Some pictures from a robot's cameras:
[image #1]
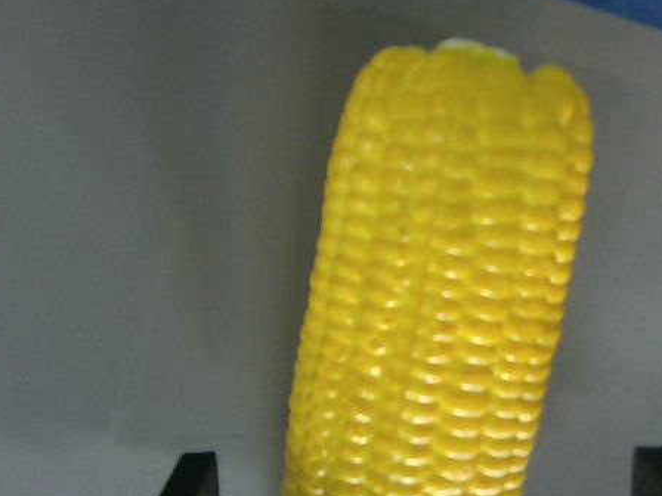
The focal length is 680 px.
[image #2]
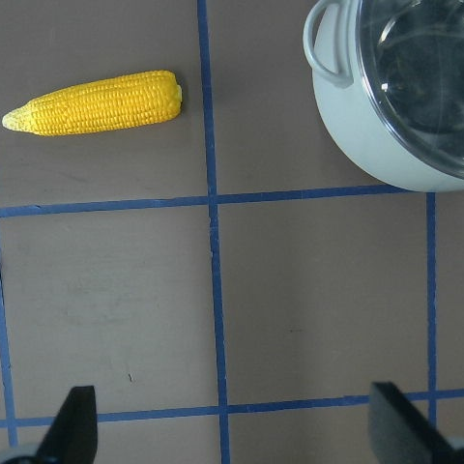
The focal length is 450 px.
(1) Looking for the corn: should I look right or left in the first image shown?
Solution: right
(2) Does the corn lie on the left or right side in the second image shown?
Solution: left
